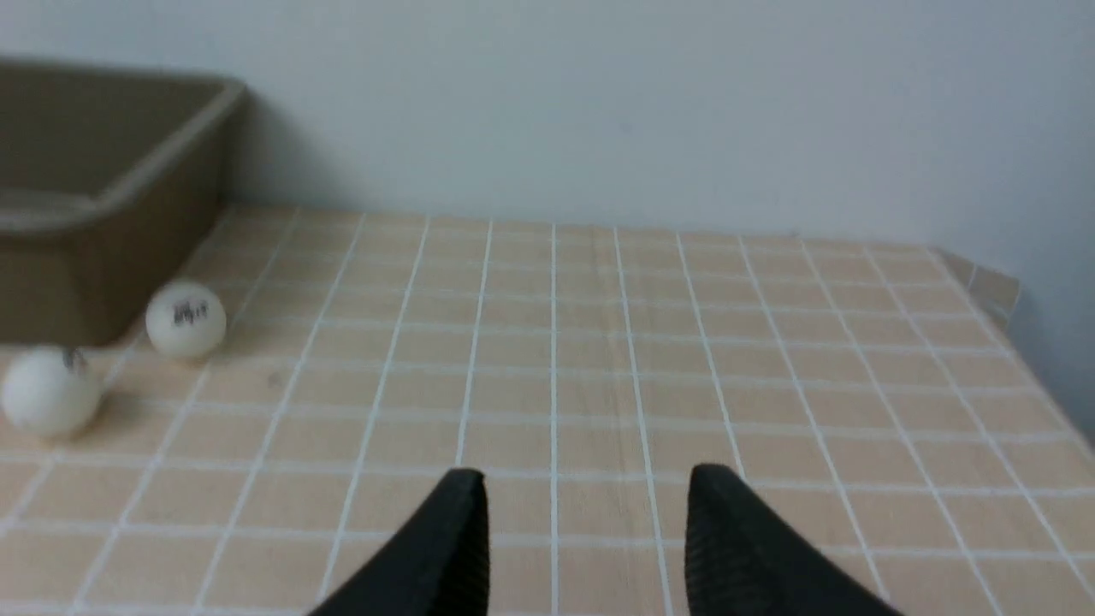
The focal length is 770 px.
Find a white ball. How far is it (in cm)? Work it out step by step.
Position in the image: (184, 315)
Edges: (186, 281), (186, 358)
Size in pixels = 358 - 281 = 77 px
Physical size ≈ 4.2 cm
Depth = focal length * physical size / size in pixels = 770 * 4.2 / 77 = 42.0 cm
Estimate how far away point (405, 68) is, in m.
0.537
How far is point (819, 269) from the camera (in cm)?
57.5
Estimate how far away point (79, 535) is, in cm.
33.5
